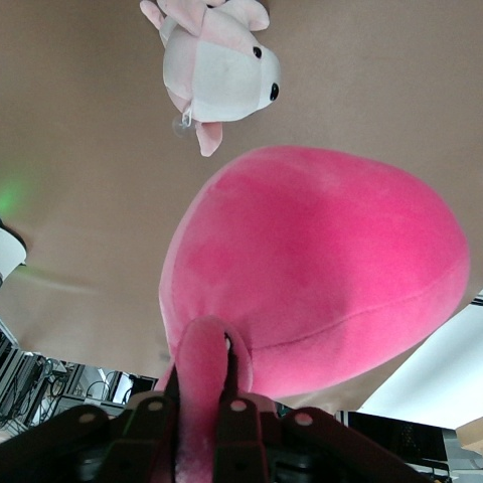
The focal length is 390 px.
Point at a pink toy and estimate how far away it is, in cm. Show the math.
Location: (219, 74)
Edges: (164, 81), (266, 49)
Span in the image = √((266 - 164)² + (81 - 49)²) = 107 px
Real span ≈ 9.9 cm
Depth = focal length × real span / span in the image = 390 × 9.9 / 107 = 36.1 cm
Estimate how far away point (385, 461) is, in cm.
9.3
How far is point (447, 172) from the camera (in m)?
0.55
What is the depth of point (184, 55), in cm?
34.3
